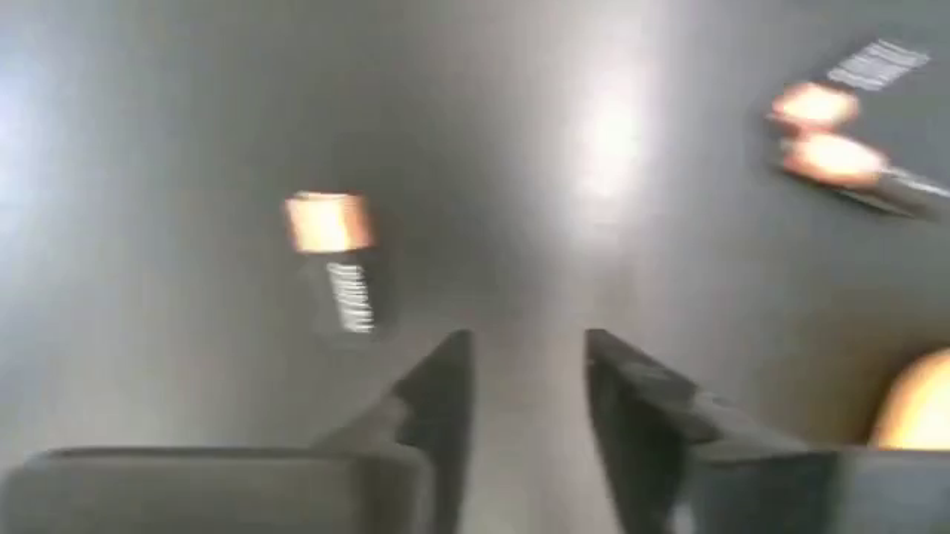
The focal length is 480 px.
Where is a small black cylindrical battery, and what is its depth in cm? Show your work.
Pixel: (328, 215)
Endpoints: (323, 193), (352, 338)
Span in pixels = √((352 - 323)² + (338 - 193)²) = 148 px
True span ≈ 5.3 cm
Depth = focal length × true span / span in pixels = 480 × 5.3 / 148 = 17.2 cm
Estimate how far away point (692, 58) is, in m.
0.159
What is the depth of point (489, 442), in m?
0.184
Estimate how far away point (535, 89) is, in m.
0.160
